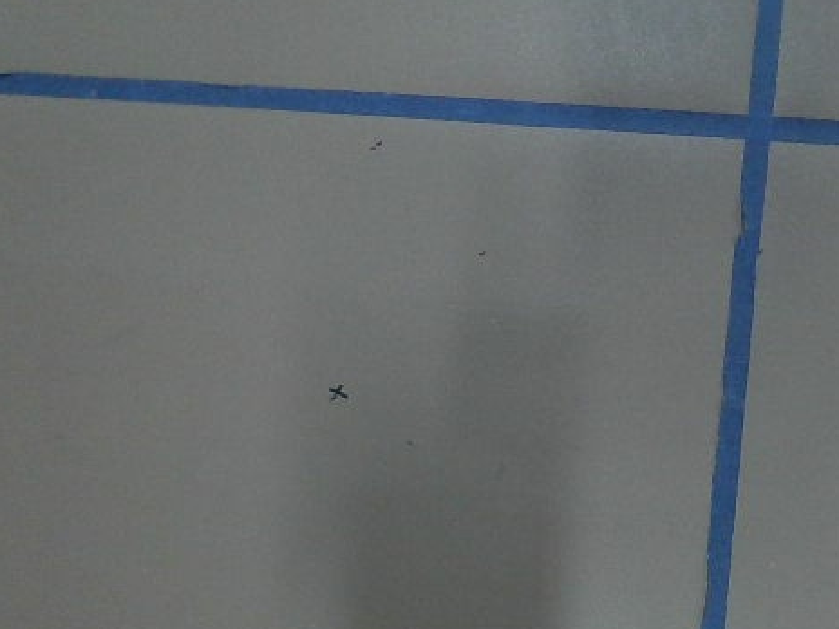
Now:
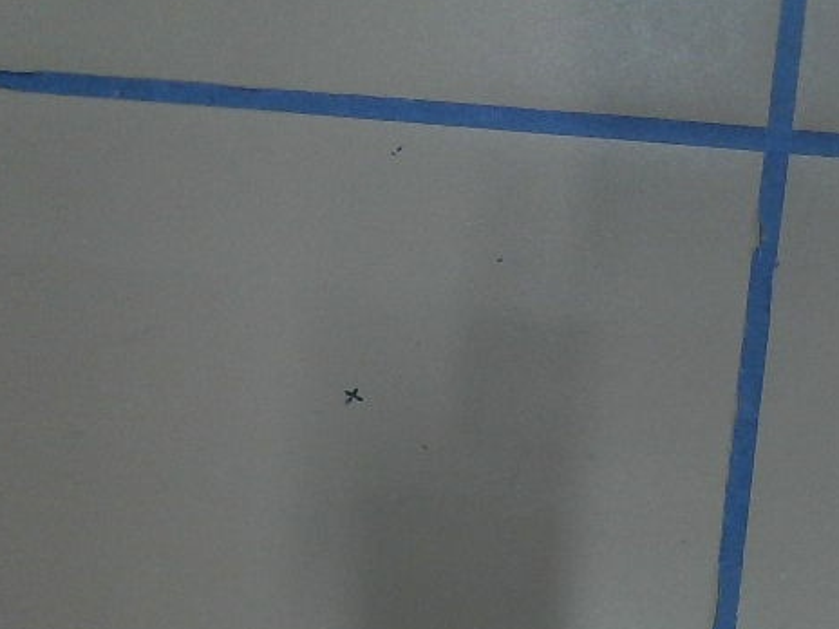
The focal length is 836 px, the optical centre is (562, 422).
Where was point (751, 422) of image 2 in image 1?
[737, 411]
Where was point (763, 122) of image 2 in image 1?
[744, 109]
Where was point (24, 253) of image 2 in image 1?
[4, 256]
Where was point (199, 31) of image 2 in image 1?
[175, 29]
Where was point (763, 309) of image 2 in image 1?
[748, 298]
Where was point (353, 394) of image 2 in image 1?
[338, 392]
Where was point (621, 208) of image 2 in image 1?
[602, 199]
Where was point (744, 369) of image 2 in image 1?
[729, 358]
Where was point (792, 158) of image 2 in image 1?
[773, 145]
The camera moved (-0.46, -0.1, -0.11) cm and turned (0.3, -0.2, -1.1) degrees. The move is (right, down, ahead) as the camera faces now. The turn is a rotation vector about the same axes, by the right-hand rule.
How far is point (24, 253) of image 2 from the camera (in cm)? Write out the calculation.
Same point in image 1: (4, 256)
Lens distortion: small
With the camera's turn undone = (4, 256) rotated by (-0.3, 0.2, 1.1) degrees = (12, 250)
Parallax in x = 12 − 24 = -12 px
Pixels from centre = 12 − 562 = -550 px
Depth = (focal length × move right − pixels from centre × move ahead) / parallax = (836 × (-0.46) − (-550) × (-0.11)) / (-12) = (-384.56 − 60.5) / (-12) = -445.06 / (-12) = 37.1 cm
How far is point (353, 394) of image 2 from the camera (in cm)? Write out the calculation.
Same point in image 1: (338, 392)
Lens distortion: small
With the camera's turn undone = (338, 392) rotated by (-0.3, 0.2, 1.1) degrees = (342, 392)
Parallax in x = 342 − 353 = -11 px
Pixels from centre = 342 − 562 = -220 px
Depth = (focal length × move right − pixels from centre × move ahead) / parallax = (836 × (-0.46) − (-220) × (-0.11)) / (-11) = (-384.56 − 24.2) / (-11) = -408.76 / (-11) = 37.2 cm
